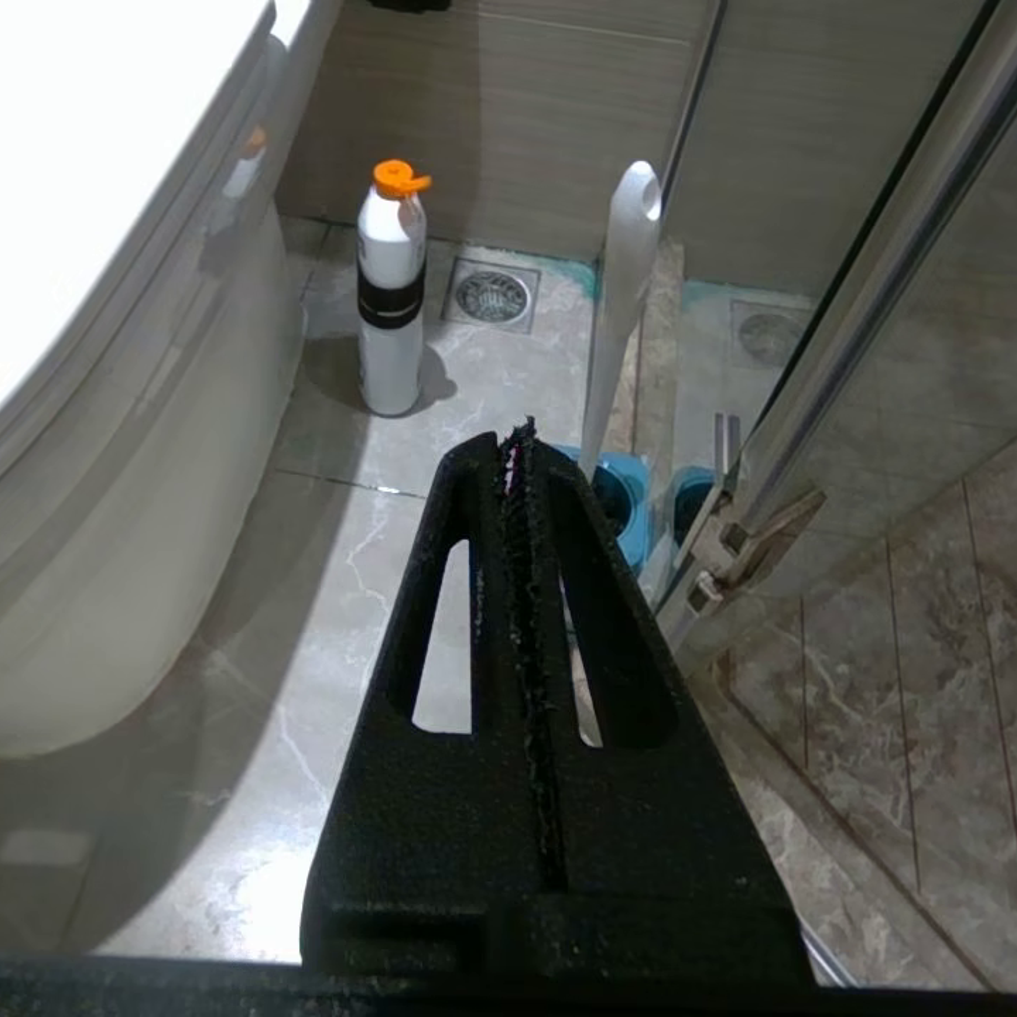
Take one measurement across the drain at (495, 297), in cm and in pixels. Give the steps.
Physical size: about 7.8 cm
Edges: (456, 290), (527, 304)
Size in the image = sqrt((527 - 456)^2 + (304 - 290)^2) = 72 px
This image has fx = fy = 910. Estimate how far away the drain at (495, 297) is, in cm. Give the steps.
Depth = focal length * physical size / size in the image = 910 * 7.8 / 72 = 98.6 cm
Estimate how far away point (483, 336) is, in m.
0.955
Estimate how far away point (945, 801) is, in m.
0.676
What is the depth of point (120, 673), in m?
0.690
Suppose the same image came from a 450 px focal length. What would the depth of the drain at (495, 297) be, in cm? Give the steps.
Depth = focal length * physical size / size in the image = 450 * 7.8 / 72 = 48.8 cm
